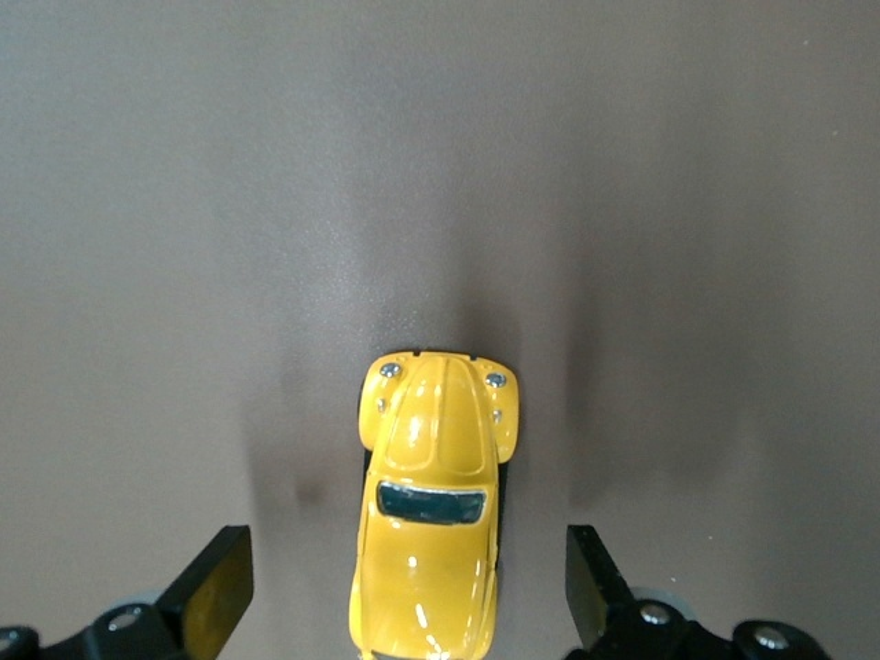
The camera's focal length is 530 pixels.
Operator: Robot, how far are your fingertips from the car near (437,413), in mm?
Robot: 46 mm
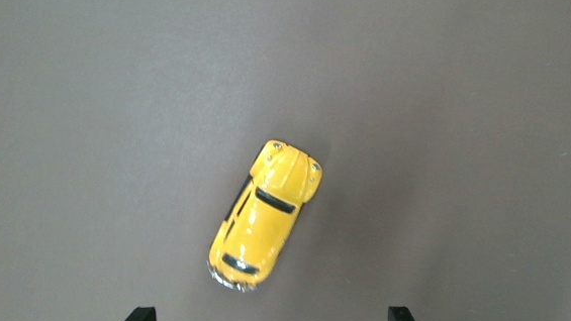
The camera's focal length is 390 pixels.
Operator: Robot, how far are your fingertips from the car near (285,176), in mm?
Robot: 114 mm
